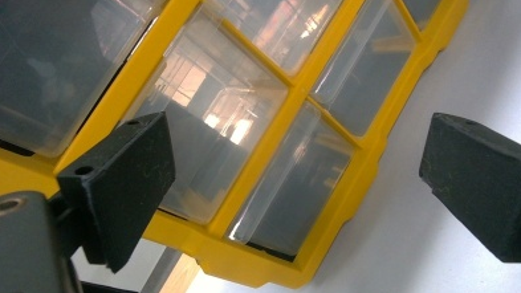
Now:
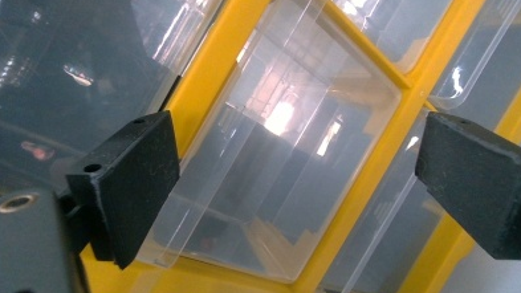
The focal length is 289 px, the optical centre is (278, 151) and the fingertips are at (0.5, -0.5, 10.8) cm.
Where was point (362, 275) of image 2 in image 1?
[264, 225]
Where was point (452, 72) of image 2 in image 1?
[327, 76]
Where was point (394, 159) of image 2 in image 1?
[283, 139]
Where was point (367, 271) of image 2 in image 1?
[271, 226]
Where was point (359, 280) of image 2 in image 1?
[262, 229]
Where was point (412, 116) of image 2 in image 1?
[297, 106]
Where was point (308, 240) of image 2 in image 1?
[219, 195]
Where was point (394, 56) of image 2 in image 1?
[282, 63]
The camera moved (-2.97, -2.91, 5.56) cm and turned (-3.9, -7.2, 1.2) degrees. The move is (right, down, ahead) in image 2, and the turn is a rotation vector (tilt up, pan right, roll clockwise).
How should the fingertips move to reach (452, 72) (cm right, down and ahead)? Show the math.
In image 1: (327, 76)
Lens distortion: small
Without the rotation = (327, 76) rotated by (3.9, 7.2, -1.2) degrees = (365, 50)
Disparity in x = 365 - 452 = -87 px
Pixels from centre = 365 - 278 = 87 px
Depth = (focal length × move right - pixels from centre × move ahead) / disparity = (289 × (-2.97) - 87 × 5.56) / (-87) = (-858.33 - 483.72) / (-87) = -1342.05 / (-87) = 15.4 cm
Right of the camera ≈ 9.4 cm
Down from the camera ≈ -4.3 cm
From the fingertips = (right, down, depth) - fingertips = (9.4, -4.3, 15.4) - (0.5, -0.5, 10.8) = (8.9, -3.8, 4.6) cm
If I closed now, would that point be between the fingertips? no
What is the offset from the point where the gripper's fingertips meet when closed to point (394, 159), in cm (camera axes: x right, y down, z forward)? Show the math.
In image 1: (283, 139)
Lens distortion: small
Without the rotation = (283, 139) rotated by (3.9, 7.2, -1.2) degrees = (319, 118)
Disparity in x = 319 - 394 = -75 px
Pixels from centre = 319 - 278 = 41 px
Depth = (focal length × move right - pixels from centre × move ahead) / disparity = (289 × (-2.97) - 41 × 5.56) / (-75) = (-858.33 - 227.96) / (-75) = -1086.29 / (-75) = 14.5 cm
Right of the camera = (x - centre x) × depth / focal length = (394 - 278) × 14.5 / 289 = 5.8 cm
Down from the camera = (y - centre y) × depth / focal length = (159 - 151) × 14.5 / 289 = 0.4 cm
From the fingertips = (right, down, depth) - fingertips = (5.8, 0.4, 14.5) - (0.5, -0.5, 10.8) = (5.3, 0.9, 3.7) cm
If I closed now, would that point be between the fingertips? no
